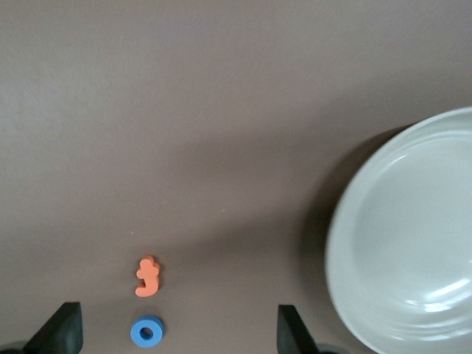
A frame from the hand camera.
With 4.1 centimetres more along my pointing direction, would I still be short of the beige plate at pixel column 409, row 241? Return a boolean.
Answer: True
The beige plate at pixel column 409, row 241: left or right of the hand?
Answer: Right.
